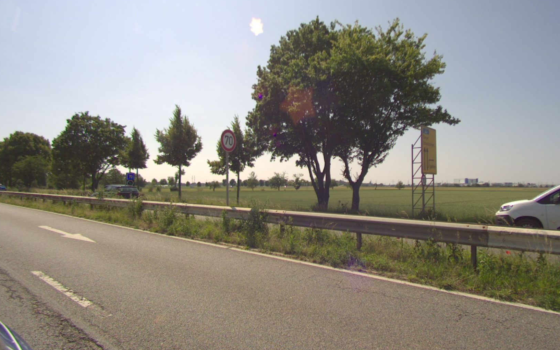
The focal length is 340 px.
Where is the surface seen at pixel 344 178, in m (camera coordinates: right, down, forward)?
(4.13, 0.19, 21.65)

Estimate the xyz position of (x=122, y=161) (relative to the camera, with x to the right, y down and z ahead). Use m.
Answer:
(-24.84, -2.08, 54.66)

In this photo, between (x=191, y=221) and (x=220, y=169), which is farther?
(x=220, y=169)

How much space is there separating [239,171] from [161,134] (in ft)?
42.0

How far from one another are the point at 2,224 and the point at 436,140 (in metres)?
19.2

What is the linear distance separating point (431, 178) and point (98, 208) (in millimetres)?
15881

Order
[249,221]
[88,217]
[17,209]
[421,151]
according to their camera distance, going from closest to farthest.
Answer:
[249,221]
[88,217]
[421,151]
[17,209]

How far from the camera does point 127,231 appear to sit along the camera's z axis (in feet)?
34.4

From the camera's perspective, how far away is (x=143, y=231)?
10455mm

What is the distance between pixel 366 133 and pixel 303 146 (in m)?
5.66

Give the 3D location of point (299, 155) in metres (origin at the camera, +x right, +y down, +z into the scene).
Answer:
(1.47, -1.38, 25.26)

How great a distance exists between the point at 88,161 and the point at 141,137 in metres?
14.7

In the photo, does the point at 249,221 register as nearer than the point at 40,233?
Yes

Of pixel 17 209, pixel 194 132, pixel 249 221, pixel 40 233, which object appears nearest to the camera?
pixel 249 221

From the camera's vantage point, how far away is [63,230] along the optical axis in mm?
10891

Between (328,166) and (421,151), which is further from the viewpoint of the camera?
(328,166)

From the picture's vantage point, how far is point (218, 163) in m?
32.7

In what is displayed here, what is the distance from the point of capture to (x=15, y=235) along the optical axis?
10194mm

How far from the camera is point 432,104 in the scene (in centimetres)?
1794

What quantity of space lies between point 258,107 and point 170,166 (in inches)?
847

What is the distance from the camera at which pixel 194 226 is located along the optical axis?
9.38 metres

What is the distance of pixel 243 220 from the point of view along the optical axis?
7989mm

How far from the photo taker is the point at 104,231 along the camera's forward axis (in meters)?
10.4
